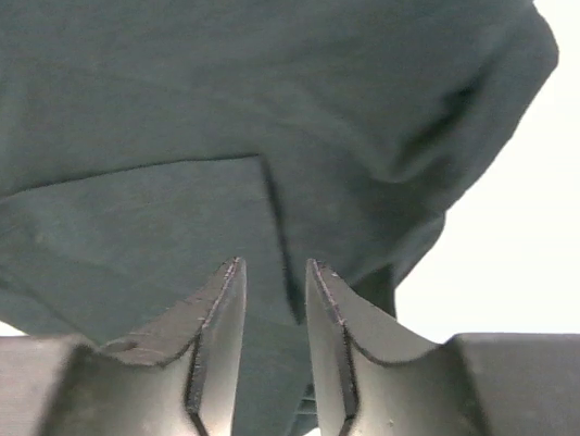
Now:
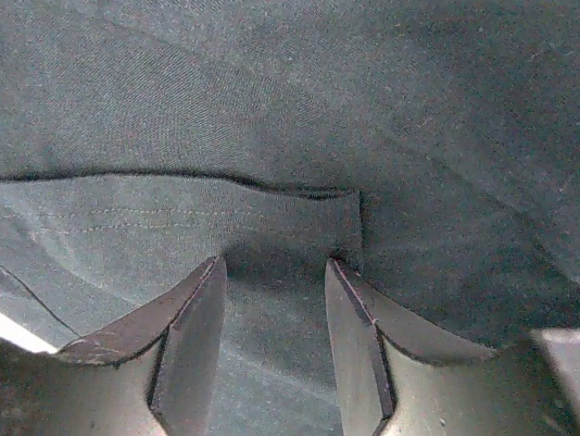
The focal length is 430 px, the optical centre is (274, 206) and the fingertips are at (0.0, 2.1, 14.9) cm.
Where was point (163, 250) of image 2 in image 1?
[145, 224]
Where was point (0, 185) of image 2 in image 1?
[25, 192]
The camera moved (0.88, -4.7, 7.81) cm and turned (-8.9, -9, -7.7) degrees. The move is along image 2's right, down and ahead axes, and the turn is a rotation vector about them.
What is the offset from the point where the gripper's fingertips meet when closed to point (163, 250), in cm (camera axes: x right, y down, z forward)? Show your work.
Same point in image 1: (145, 224)
Lens distortion: small
With the camera's turn undone = (145, 224) rotated by (8.9, 9, 7.7) degrees = (218, 145)
Parallax in y = 145 - 250 = -105 px
Pixels from centre = 145 - 206 = -61 px
Depth = (focal length × move down - pixels from centre × move ahead) / parallax = (430 × (-4.7) - (-61) × 7.81) / (-105) = (-2021 - (-476.41)) / (-105) = -1544.59 / (-105) = 14.7 cm
Right of the camera = (x - centre x) × depth / focal length = (163 - 274) × 14.7 / 430 = -3.8 cm
Down from the camera = (y - centre y) × depth / focal length = (250 - 206) × 14.7 / 430 = 1.5 cm
Offset = (right, down, depth) - fingertips = (-3.8, 1.5, 14.7) - (0.0, 2.1, 14.9) = (-3.8, -0.6, -0.2) cm
Is that point where the fingertips would close? maybe
